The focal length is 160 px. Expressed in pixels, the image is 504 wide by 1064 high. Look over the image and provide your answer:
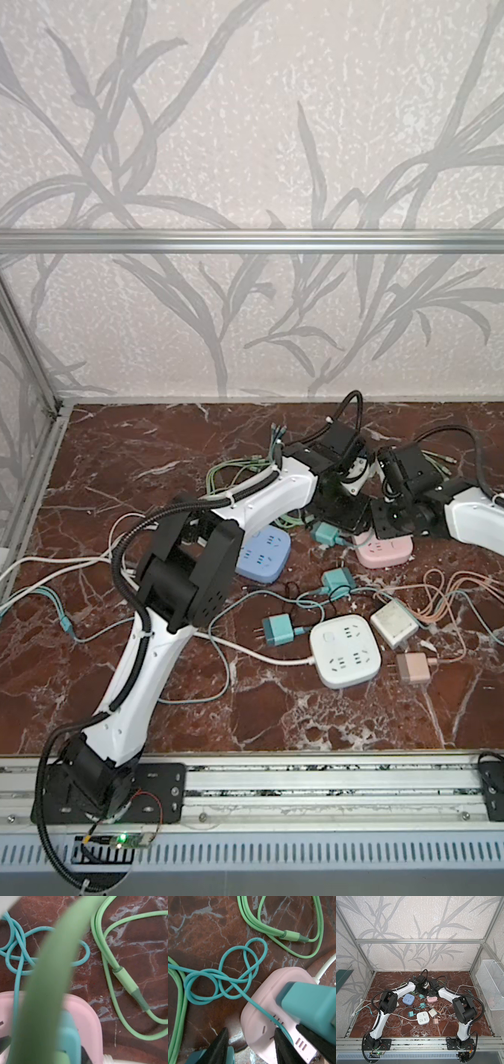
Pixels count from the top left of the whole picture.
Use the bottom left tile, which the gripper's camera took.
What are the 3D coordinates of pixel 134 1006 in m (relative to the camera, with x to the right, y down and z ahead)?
(0.043, 0.021, 0.163)

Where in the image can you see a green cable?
(48, 977)

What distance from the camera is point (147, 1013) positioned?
0.166 m

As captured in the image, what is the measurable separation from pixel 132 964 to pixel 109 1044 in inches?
2.78

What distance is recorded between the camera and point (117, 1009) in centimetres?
15.8

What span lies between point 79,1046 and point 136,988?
0.280 ft

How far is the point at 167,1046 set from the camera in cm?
17.0

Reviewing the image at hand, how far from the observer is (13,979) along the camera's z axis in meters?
0.141

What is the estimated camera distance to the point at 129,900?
160mm

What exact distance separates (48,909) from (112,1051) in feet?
0.440

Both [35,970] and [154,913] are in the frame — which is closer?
[35,970]

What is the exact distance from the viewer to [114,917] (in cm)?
15.7

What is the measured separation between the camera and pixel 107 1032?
159mm

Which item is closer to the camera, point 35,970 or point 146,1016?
point 35,970

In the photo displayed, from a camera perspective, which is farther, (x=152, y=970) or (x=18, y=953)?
(x=152, y=970)

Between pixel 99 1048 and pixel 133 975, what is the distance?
0.070m

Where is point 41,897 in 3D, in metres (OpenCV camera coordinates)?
(-0.040, -0.074, 0.143)

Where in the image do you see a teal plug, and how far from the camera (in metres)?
[69, 1039], 0.075 metres

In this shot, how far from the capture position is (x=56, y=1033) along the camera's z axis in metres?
0.076
